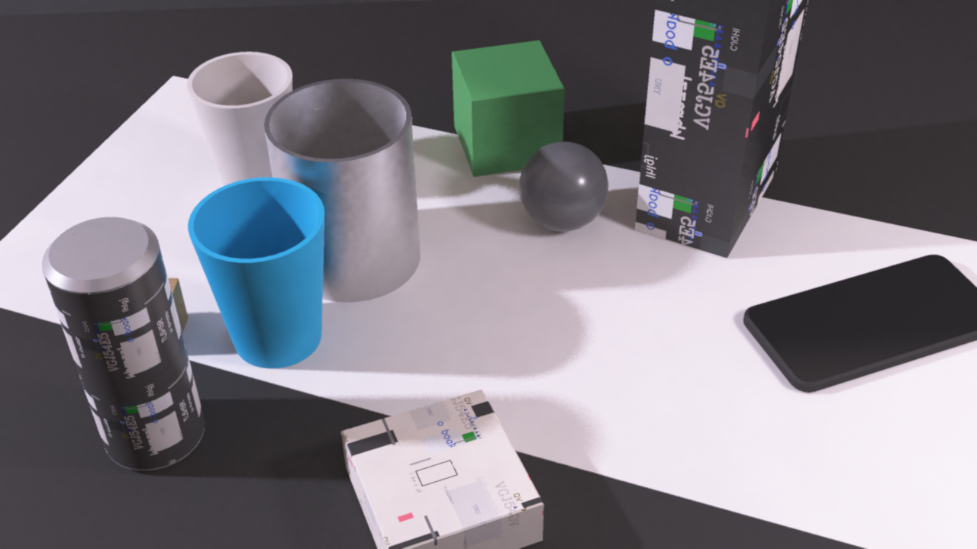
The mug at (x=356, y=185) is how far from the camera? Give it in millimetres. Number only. 655
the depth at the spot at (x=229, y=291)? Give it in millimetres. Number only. 625
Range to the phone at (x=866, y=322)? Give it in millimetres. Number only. 683
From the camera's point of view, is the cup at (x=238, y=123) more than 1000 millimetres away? No.
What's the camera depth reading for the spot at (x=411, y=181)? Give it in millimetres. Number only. 689
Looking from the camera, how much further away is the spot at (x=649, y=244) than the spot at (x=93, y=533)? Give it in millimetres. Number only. 160
